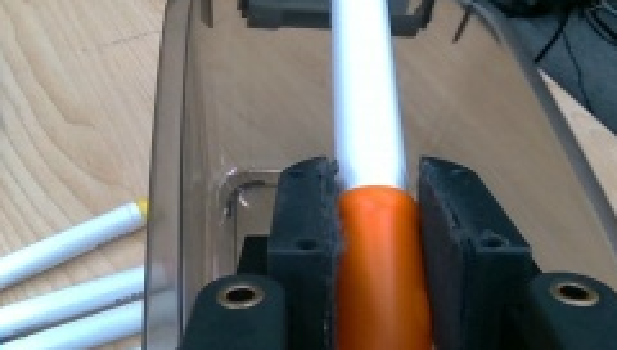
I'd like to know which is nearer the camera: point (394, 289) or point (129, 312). point (394, 289)
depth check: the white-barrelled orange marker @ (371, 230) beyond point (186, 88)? No.
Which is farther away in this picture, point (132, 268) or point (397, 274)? point (132, 268)
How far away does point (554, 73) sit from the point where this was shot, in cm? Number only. 152.4
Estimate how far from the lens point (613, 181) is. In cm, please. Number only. 39.4
